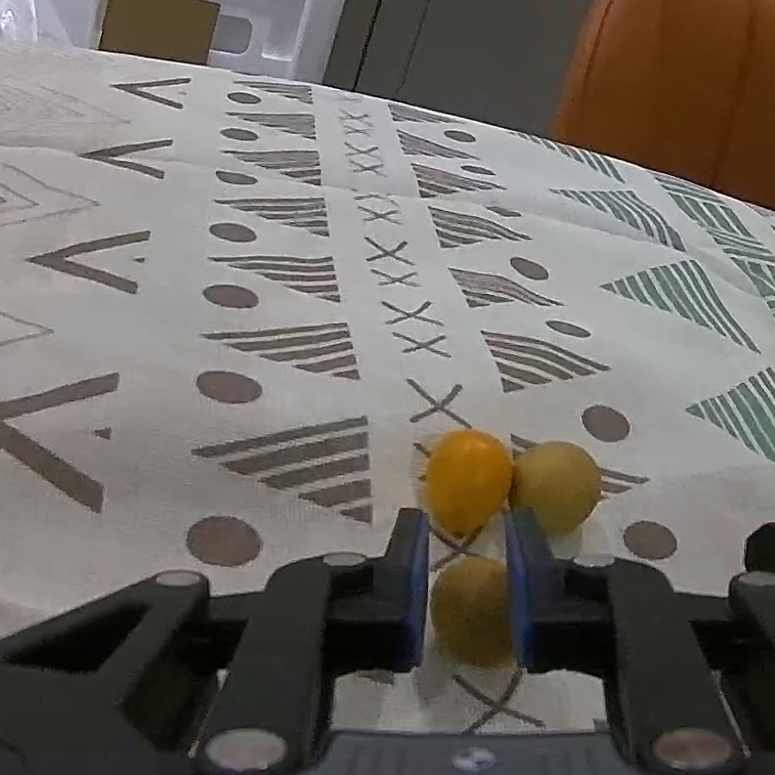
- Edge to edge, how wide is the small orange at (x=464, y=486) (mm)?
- 23 millimeters.
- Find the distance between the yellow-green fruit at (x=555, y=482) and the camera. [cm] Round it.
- 21 centimeters.
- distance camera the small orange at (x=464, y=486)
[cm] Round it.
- 20 centimeters.
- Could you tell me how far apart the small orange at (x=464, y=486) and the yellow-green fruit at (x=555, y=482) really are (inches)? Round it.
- 1 inch.
